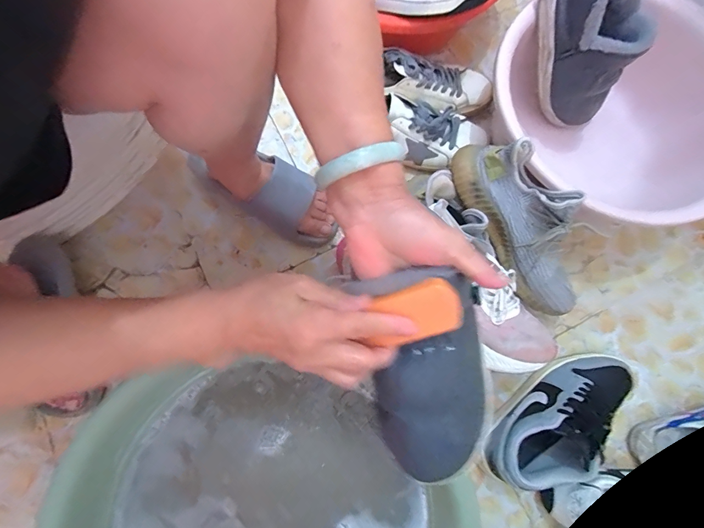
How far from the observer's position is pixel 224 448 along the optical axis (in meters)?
0.446

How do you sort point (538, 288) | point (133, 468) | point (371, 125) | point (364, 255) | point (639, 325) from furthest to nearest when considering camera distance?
point (639, 325) → point (538, 288) → point (133, 468) → point (364, 255) → point (371, 125)

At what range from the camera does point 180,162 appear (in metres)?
0.615

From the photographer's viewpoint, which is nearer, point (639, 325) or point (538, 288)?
point (538, 288)

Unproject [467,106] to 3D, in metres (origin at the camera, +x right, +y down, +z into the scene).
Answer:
(0.202, -0.276, 0.615)

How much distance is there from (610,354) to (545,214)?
0.271 meters

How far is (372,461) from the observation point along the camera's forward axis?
444 mm

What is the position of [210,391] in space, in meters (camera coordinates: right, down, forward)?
(-0.187, 0.168, 0.462)

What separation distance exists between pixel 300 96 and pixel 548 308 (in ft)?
1.537

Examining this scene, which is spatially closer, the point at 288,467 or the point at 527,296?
the point at 288,467

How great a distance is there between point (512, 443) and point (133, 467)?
48.7cm

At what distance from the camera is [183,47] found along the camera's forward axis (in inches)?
7.14

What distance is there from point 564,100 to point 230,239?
1.995 feet

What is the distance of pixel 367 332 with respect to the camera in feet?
0.877

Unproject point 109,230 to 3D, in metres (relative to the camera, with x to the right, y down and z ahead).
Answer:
(-0.415, -0.058, 0.600)

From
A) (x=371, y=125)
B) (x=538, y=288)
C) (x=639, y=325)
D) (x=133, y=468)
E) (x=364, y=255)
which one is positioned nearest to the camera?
(x=371, y=125)

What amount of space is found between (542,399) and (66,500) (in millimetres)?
614

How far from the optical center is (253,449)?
0.439 meters

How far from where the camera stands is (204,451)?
0.446 meters

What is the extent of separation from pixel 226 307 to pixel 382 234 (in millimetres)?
134

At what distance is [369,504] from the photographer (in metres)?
0.437

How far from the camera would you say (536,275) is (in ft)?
1.684

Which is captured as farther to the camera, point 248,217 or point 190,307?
point 248,217
